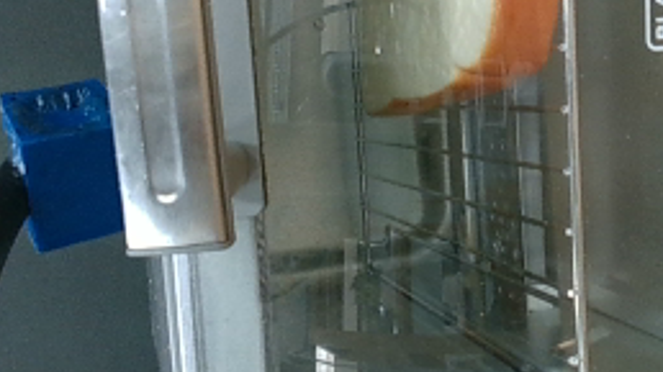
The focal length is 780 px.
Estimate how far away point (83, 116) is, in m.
0.30
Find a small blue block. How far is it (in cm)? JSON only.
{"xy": [57, 126], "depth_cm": 29.1}
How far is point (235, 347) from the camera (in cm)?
21.5
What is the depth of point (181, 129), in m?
0.16
